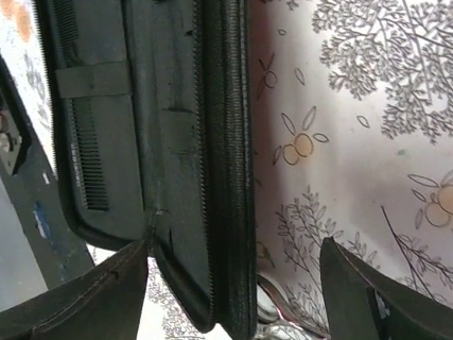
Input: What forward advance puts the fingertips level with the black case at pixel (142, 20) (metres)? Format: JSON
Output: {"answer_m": 0.122}
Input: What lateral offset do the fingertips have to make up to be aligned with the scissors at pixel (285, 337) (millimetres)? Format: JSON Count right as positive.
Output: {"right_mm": 25}
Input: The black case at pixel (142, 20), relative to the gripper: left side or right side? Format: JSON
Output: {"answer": "left"}
